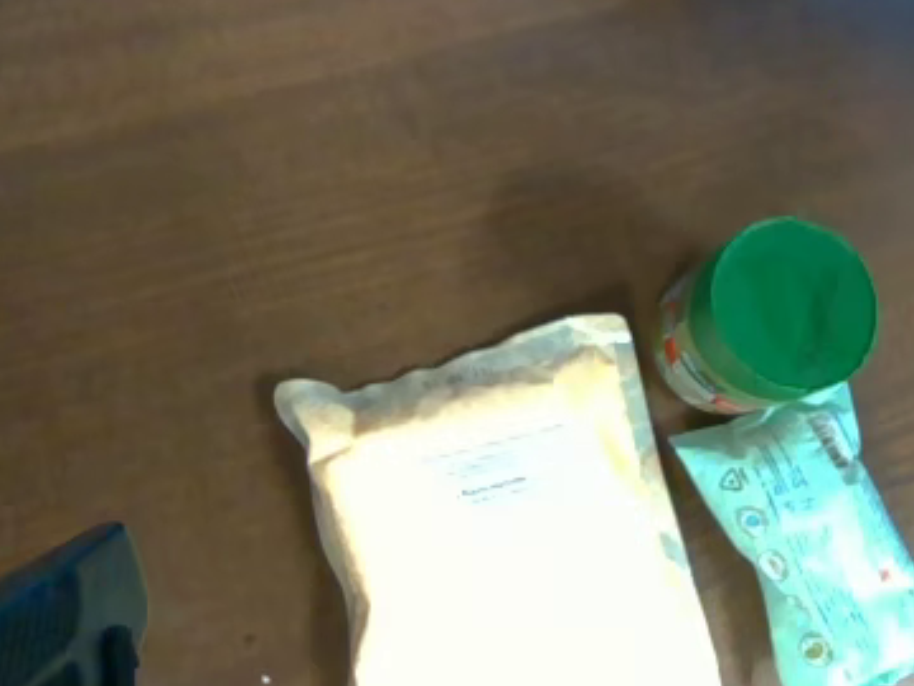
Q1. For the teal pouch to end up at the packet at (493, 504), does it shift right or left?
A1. left

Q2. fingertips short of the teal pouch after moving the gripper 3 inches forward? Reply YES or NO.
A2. YES

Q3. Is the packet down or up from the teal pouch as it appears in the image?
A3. up

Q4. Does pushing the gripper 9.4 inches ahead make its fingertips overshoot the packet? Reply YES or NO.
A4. YES

